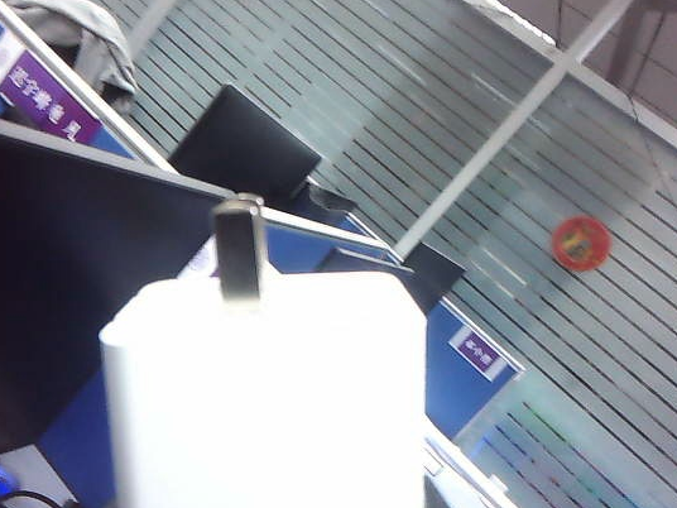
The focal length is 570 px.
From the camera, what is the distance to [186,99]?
208.4 cm

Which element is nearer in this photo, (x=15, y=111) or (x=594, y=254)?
(x=15, y=111)

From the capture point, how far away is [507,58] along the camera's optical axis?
1.75 meters

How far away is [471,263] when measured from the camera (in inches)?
67.37

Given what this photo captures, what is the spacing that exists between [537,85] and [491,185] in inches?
12.60

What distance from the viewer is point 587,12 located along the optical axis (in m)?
2.70

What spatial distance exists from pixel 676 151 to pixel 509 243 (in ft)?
1.62

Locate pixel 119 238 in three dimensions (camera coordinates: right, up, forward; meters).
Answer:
(-0.175, 0.013, 0.460)

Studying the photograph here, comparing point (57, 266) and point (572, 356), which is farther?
point (572, 356)

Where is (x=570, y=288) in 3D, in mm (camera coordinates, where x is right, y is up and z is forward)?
(644, -97, 1596)

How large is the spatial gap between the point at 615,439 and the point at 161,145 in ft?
5.67

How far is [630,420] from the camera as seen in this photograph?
1.49 meters

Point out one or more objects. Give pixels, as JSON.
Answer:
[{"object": "metal prong", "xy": [239, 250]}]

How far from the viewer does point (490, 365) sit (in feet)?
5.22

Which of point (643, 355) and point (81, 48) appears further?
point (81, 48)

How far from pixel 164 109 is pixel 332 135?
66.3 centimetres

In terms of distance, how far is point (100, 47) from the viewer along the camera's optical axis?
1892 millimetres

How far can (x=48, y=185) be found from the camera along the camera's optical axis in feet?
1.18
